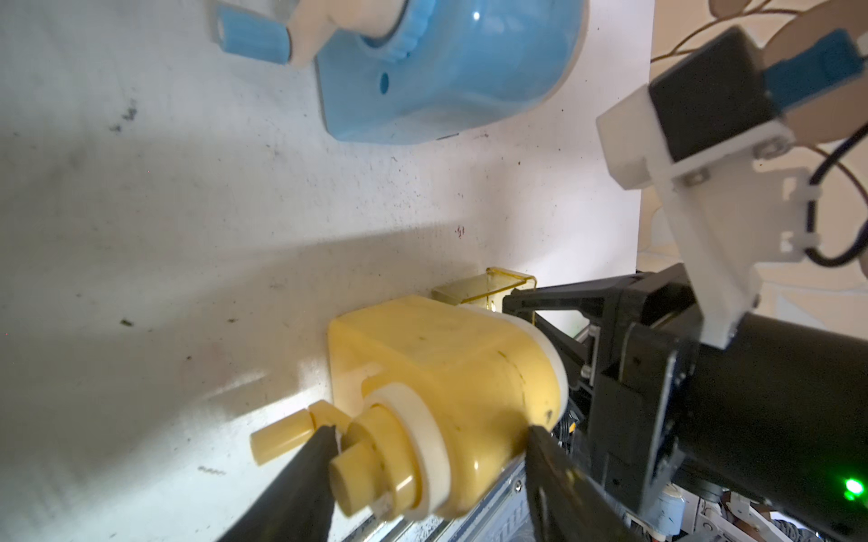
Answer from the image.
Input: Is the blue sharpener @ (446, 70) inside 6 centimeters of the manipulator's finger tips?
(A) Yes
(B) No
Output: B
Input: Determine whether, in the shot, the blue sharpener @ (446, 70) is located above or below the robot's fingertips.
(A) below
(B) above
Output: B
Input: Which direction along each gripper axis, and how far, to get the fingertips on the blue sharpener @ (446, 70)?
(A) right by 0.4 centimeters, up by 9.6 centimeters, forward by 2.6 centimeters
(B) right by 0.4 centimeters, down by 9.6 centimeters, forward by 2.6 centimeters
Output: A
